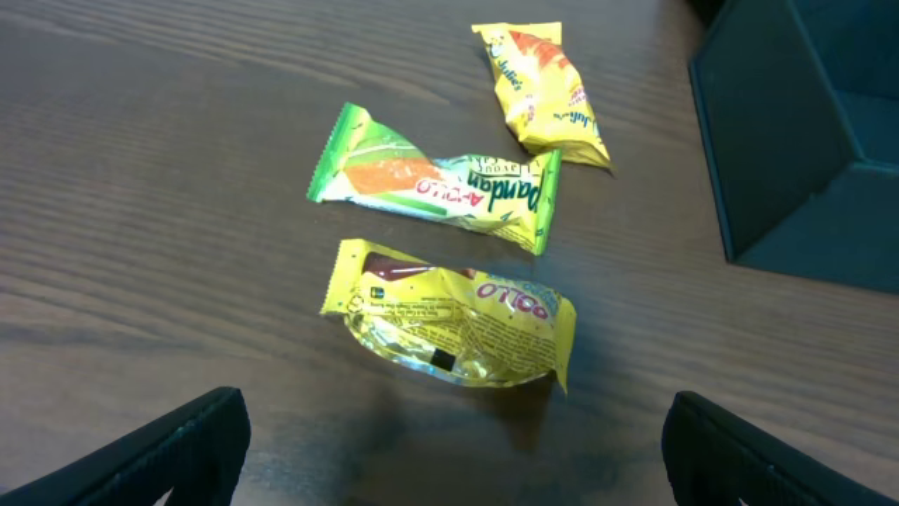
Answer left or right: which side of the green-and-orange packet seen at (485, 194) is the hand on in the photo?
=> left
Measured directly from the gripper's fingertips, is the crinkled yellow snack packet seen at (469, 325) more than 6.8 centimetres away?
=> yes
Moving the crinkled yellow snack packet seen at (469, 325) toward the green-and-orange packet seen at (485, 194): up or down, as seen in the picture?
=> up
